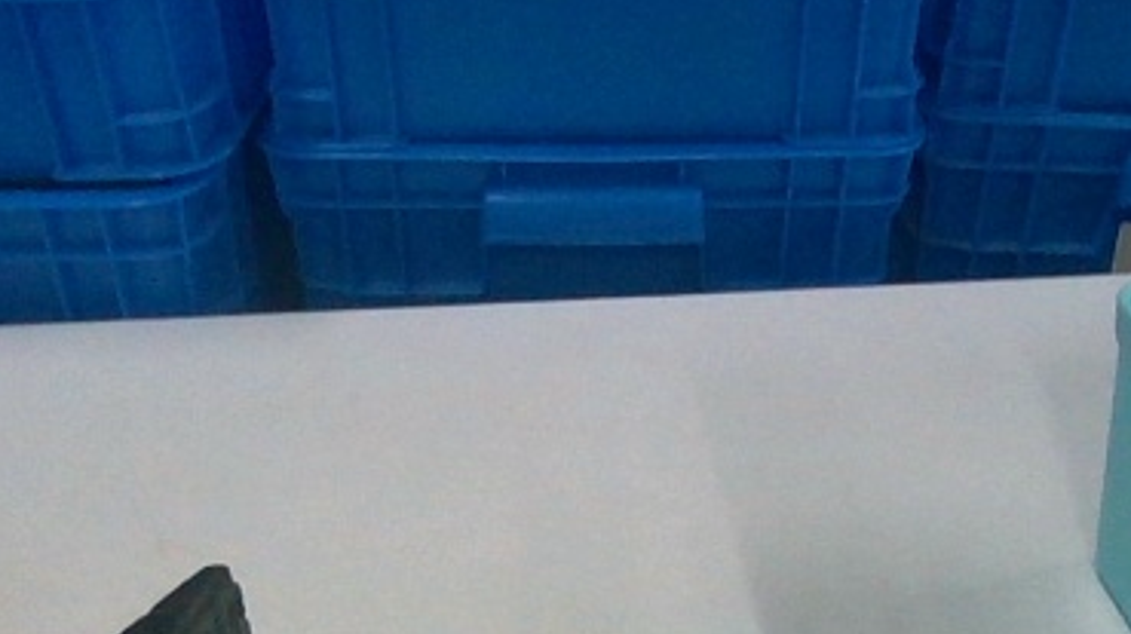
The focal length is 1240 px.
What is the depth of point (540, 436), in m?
0.474
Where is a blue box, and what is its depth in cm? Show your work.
Position in the image: (464, 225)
Endpoints: (293, 225), (890, 219)
Span in pixels = √((890 - 293)² + (225 - 219)²) = 597 px
Real span ≈ 28.8 cm
Distance = focal length · real span / span in pixels = 1240 · 28.8 / 597 = 59.8 cm
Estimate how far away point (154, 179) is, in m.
0.531
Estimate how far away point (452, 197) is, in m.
0.583
